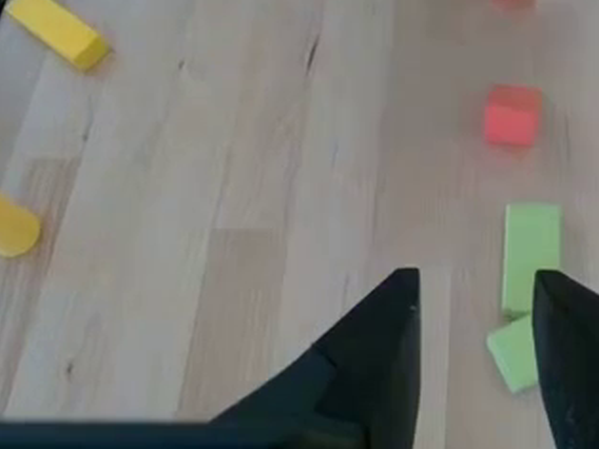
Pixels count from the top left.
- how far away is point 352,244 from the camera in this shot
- 35.5 centimeters
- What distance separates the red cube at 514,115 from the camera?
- 33.9 centimeters
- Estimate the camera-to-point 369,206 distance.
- 36.2 centimeters
